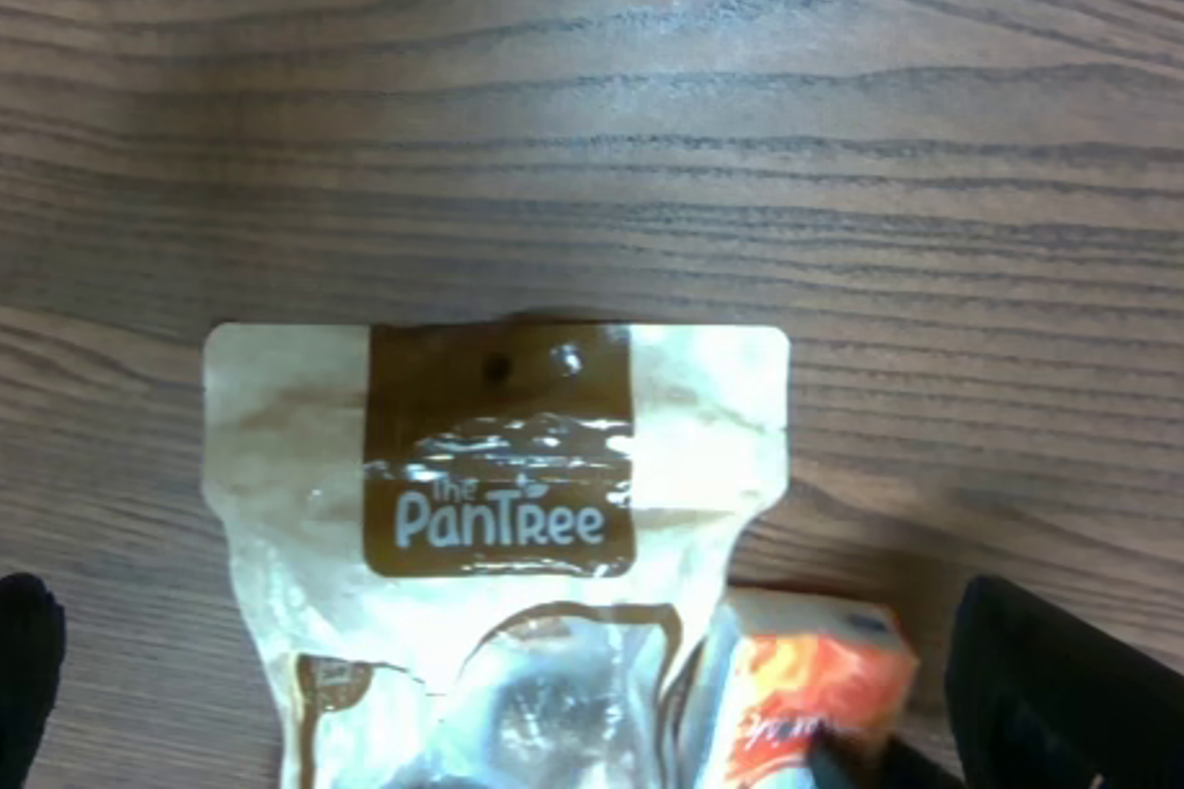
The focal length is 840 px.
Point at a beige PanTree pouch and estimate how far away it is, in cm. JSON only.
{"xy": [491, 483], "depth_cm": 21.3}
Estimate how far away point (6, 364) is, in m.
0.226
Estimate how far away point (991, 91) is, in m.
0.206
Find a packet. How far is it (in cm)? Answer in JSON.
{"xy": [806, 669], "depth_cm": 22.8}
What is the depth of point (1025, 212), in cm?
21.5
